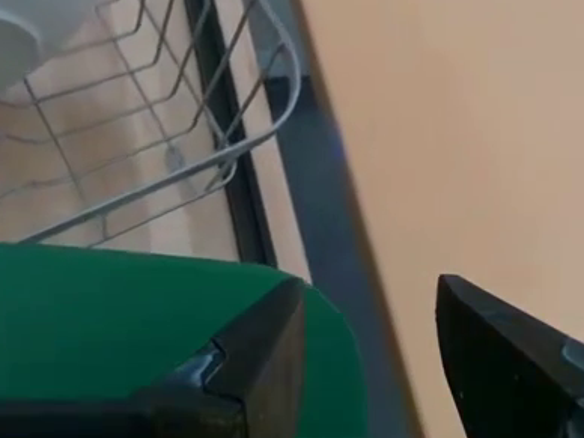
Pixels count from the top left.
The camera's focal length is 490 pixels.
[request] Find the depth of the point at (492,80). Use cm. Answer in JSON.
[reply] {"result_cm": 46.2}
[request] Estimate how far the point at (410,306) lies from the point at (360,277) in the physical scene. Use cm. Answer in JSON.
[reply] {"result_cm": 4.5}
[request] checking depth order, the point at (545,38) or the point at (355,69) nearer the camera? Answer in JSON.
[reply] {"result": "point at (355,69)"}
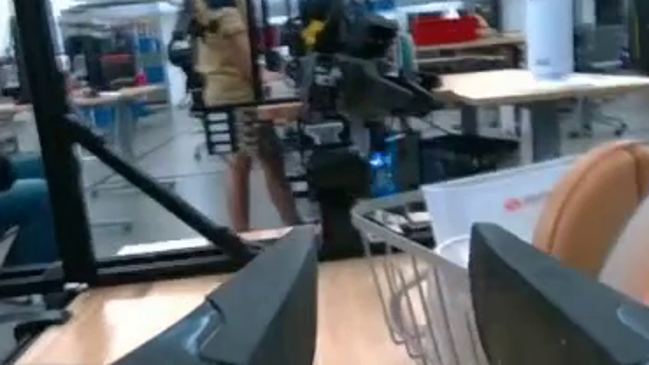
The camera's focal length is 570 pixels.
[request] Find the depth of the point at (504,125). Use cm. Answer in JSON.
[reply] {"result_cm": 293.6}
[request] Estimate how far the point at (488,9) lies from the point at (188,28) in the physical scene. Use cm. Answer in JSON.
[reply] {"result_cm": 323.2}
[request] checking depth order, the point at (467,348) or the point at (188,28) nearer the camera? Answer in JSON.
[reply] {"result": "point at (467,348)"}
